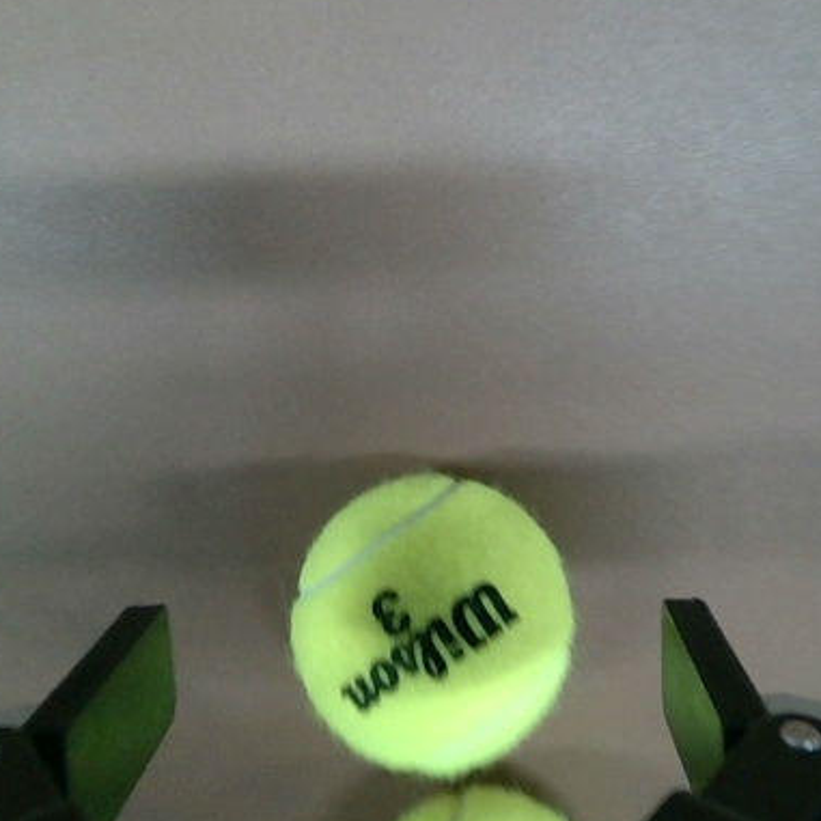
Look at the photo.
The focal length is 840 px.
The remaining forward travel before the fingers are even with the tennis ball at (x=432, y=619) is 2.1 centimeters.
